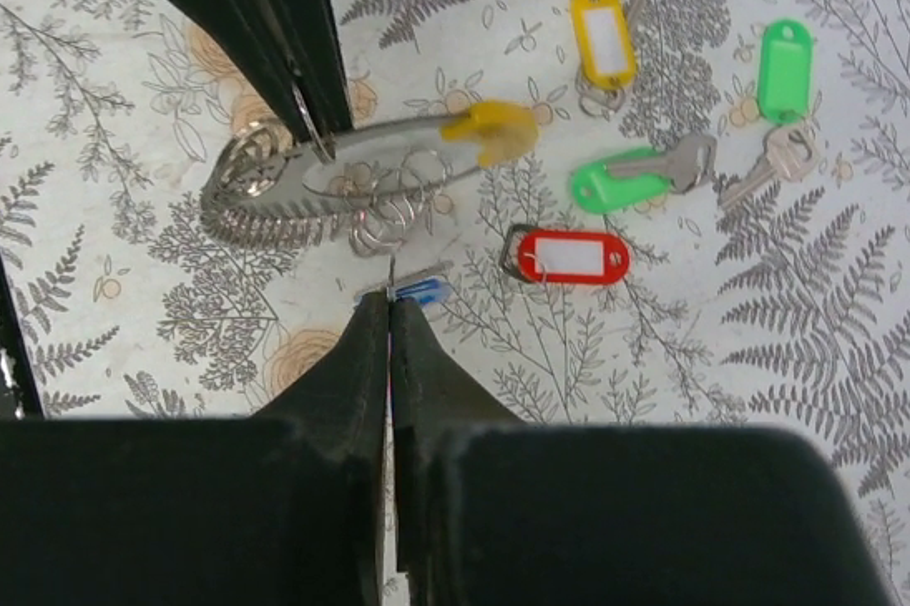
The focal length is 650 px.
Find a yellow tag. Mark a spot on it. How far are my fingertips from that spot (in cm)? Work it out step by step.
Where the fingertips would meet: pixel (391, 311), depth ≈ 14.9 cm
Yellow tag: pixel (608, 57), depth ≈ 27.6 cm
Forward = object depth − fingertip depth = 27.6 − 14.9 = 12.7 cm
Right of the fingertips ≈ 9.2 cm
Down from the fingertips ≈ -9.2 cm
Distance = √(forward² + right² + down²) = √(12.7² + 9.2² + (-9.2)²) = 18.2 cm
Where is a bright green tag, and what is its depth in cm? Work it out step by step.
Position in the image: (784, 43)
Opposite edges: (760, 70), (809, 72)
Apparent size = √((809 − 760)² + (72 − 70)²) = 49 px
Real size ≈ 2.2 cm
Depth = focal length × real size / apparent size = 650 × 2.2 / 49 = 29.2 cm
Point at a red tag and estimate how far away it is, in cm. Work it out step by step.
Position in the image: (552, 256)
Opposite edges: (518, 254), (627, 260)
Apparent size = √((627 − 518)² + (260 − 254)²) = 109 px
Real size ≈ 4.8 cm
Depth = focal length × real size / apparent size = 650 × 4.8 / 109 = 28.6 cm
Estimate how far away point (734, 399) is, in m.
0.278
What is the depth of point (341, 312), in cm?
26.6
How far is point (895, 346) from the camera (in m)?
0.286
